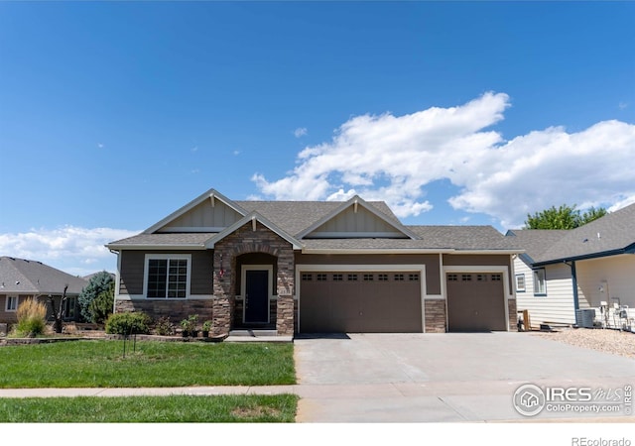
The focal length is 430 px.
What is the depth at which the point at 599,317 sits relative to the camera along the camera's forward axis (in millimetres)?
17688

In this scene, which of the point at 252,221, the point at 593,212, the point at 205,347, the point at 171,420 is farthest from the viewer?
the point at 593,212

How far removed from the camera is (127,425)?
18.0ft

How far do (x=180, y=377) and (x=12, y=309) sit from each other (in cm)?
2306

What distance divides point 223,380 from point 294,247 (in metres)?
7.29

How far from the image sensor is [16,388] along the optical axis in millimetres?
7922

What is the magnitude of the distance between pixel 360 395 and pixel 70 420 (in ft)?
13.8

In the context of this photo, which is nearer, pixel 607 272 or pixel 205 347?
pixel 205 347

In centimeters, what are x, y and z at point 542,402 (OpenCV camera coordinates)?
(342, 274, 661)

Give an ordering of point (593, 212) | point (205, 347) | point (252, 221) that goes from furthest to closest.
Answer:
point (593, 212)
point (252, 221)
point (205, 347)

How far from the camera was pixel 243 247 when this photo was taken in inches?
592

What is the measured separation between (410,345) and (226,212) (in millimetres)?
9127

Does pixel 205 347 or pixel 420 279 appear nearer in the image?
pixel 205 347

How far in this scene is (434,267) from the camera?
16.7 meters

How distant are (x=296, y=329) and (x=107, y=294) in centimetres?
794

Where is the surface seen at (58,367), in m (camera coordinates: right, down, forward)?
(-5.70, 3.17, 9.53)

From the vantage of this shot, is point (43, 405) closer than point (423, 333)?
Yes

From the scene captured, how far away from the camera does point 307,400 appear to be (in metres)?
6.78

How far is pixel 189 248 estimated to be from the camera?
52.2 ft

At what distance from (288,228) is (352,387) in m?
12.1

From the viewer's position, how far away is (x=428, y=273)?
16625 mm

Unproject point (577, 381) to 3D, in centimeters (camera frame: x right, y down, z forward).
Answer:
(491, 298, 819)

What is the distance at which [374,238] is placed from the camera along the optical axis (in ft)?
58.5
